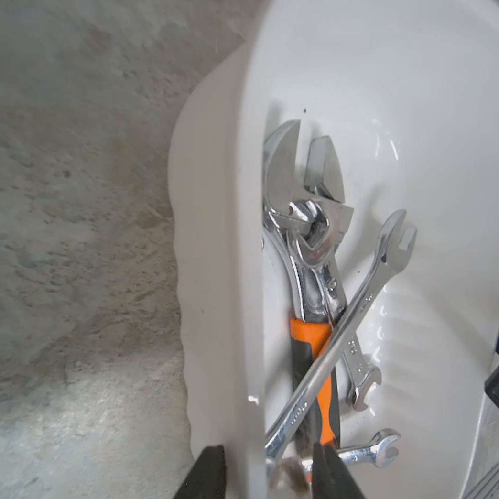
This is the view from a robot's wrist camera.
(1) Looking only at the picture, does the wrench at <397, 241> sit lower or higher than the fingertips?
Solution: higher
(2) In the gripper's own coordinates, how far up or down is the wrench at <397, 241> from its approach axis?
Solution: 23 millimeters up
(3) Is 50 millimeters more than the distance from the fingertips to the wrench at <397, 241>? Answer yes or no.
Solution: no
